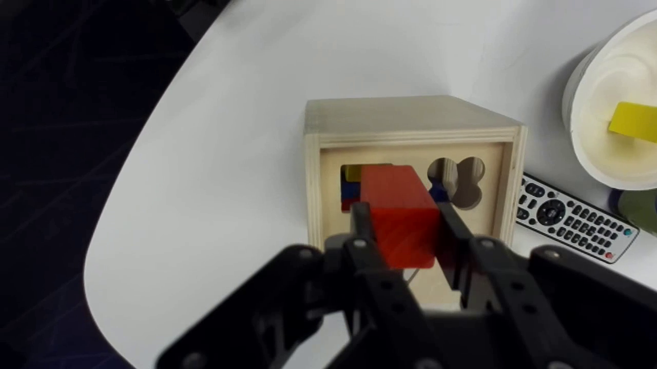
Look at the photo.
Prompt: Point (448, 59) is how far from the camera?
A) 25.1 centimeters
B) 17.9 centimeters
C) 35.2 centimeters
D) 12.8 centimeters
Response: C

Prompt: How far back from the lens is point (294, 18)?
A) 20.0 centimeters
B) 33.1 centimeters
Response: B

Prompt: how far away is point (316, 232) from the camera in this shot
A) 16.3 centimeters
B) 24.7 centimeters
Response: B

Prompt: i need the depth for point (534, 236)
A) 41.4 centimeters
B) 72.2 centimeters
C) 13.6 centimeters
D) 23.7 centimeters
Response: A

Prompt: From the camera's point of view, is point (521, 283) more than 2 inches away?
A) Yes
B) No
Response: A

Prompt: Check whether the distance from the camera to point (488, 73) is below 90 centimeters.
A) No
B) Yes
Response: B

